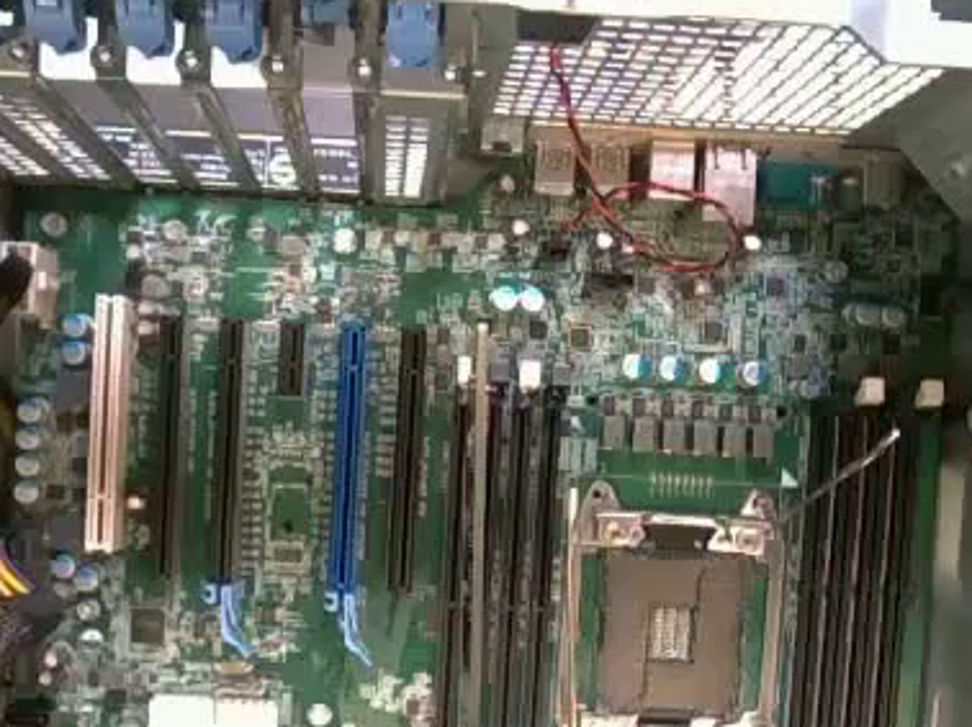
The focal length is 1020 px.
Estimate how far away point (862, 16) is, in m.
0.20
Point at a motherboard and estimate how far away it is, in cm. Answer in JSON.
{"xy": [381, 484], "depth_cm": 34.8}
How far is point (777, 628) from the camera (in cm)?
35.3
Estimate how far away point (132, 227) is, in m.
0.34
